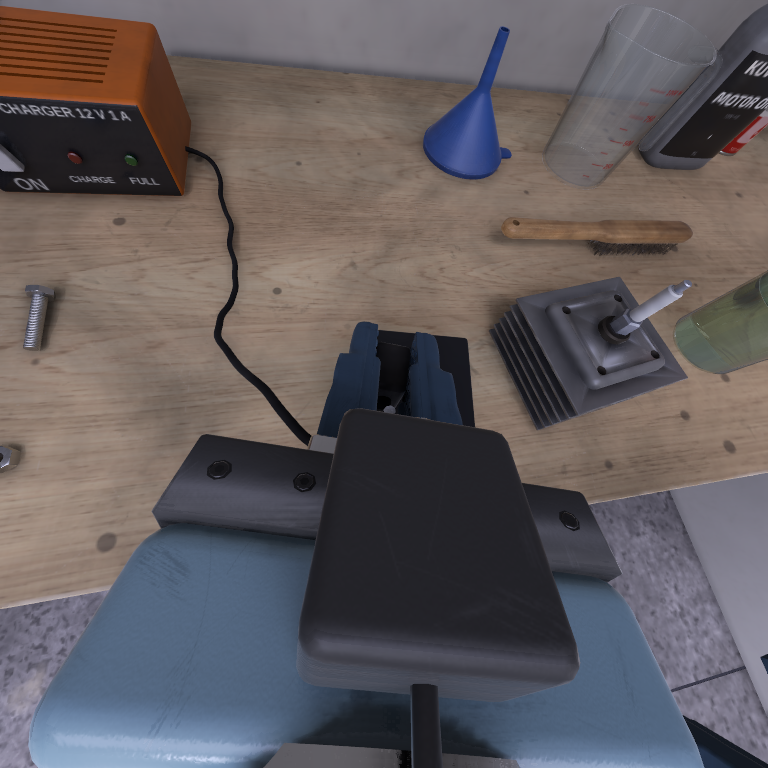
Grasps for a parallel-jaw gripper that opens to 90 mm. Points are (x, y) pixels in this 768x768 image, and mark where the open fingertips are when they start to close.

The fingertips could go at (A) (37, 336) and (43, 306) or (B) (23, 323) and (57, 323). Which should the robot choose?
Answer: B

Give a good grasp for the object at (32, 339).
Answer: [[19, 320], [60, 321]]

